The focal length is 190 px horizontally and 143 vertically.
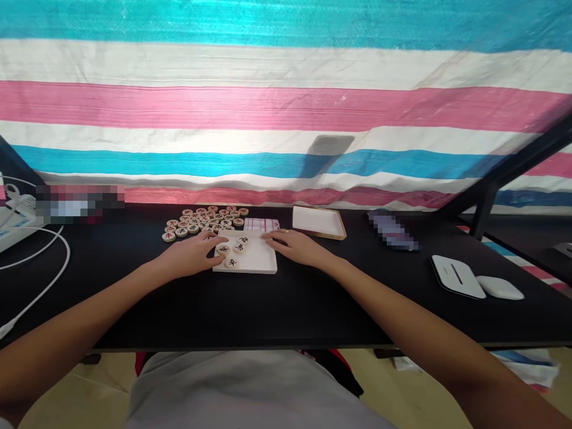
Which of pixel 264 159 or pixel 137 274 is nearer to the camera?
pixel 137 274

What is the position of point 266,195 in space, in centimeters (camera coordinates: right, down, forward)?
(-5.4, -6.9, 50.8)

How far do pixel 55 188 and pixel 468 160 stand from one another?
107.1cm

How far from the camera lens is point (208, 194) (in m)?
0.479

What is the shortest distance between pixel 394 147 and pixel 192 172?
0.431 meters

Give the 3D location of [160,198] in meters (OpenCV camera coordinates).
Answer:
(-0.337, -0.059, 0.445)

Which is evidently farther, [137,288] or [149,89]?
[149,89]

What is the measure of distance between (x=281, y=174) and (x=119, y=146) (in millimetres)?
332

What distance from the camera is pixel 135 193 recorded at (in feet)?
1.379

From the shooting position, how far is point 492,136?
483 millimetres

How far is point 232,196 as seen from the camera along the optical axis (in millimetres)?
493

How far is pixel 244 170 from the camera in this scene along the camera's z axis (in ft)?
1.359

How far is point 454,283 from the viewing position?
0.460 metres

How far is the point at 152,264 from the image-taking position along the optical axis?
9.17 inches

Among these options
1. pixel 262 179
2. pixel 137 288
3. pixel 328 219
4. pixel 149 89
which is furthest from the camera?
pixel 328 219

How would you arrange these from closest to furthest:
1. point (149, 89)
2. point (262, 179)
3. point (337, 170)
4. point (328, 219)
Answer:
point (149, 89), point (262, 179), point (337, 170), point (328, 219)

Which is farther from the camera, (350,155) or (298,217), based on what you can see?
(298,217)

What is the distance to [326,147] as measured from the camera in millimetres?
389

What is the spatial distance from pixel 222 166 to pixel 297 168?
0.161 metres

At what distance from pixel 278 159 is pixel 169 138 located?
0.215 meters

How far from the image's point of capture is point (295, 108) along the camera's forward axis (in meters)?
0.316

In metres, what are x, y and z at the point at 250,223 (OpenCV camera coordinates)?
(-0.088, 0.030, 0.465)

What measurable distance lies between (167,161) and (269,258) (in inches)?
13.36
